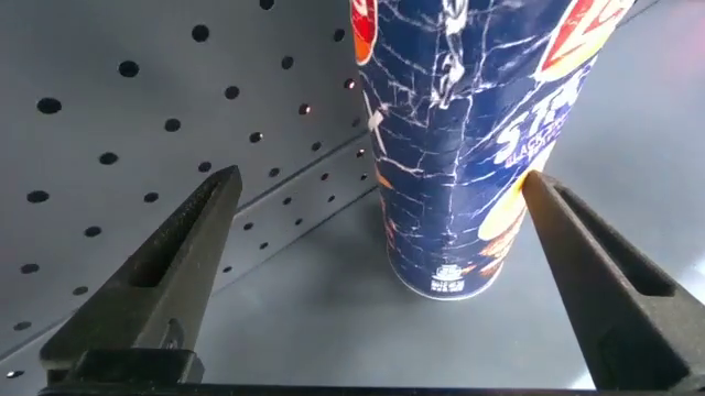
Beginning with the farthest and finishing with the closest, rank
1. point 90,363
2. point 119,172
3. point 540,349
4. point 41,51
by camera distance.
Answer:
point 540,349 > point 119,172 > point 41,51 > point 90,363

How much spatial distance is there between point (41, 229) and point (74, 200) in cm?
1.6

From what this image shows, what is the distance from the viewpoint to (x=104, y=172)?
0.128 m

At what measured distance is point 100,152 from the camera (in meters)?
0.122

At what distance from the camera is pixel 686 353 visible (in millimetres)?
66

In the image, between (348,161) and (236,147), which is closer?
(236,147)

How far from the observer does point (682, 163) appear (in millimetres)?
253

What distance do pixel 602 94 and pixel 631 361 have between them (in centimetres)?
29.3

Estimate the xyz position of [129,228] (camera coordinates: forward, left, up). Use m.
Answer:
(0.150, 0.094, -0.010)

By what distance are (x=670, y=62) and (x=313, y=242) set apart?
1.139 ft

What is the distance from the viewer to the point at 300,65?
5.75 inches

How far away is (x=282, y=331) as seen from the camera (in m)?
0.202

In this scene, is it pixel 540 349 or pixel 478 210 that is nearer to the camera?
pixel 478 210

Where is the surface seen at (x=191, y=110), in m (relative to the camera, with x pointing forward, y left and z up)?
(0.132, 0.059, 0.034)

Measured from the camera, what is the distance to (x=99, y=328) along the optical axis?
0.226 ft

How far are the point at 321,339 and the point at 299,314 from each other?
0.019m

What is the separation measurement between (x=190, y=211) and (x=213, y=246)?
1.2 centimetres

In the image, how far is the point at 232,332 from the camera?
204 millimetres

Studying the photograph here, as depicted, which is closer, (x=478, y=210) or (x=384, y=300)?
(x=478, y=210)

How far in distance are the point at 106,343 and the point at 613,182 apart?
29.5cm

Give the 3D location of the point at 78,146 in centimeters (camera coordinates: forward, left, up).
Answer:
(11.7, 9.0, 1.9)

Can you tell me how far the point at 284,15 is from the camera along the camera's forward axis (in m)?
0.129

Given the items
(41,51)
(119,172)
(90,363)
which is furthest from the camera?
(119,172)
